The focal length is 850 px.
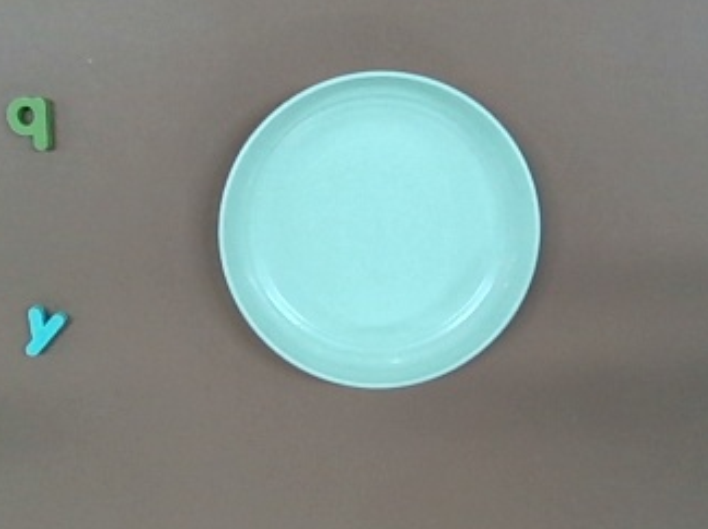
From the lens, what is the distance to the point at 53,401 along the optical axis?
1.860 feet

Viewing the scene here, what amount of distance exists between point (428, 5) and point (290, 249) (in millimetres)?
175

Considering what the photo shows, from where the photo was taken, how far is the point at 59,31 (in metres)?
0.516

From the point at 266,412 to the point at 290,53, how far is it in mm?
237

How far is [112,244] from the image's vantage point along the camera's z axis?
0.545m

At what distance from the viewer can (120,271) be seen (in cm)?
54.9

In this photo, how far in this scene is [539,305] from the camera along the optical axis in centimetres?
56.0

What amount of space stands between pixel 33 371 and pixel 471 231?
0.304 m

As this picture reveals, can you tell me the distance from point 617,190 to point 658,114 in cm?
5.4

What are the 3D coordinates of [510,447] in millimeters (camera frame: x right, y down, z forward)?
(108, 126, 581)

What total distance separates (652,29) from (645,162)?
83mm

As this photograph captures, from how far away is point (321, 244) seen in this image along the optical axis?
1.782ft

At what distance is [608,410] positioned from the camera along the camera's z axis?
57.7cm

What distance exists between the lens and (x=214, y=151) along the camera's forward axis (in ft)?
1.752

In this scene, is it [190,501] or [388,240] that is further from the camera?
[190,501]

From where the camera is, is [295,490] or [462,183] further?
[295,490]

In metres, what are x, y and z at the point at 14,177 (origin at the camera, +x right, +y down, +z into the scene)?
(-0.215, -0.055, 0.534)

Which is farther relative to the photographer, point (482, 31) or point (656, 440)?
point (656, 440)

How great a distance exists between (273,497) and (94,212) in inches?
8.99

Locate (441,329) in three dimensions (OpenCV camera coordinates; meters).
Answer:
(0.057, 0.043, 0.553)

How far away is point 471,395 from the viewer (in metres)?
0.572
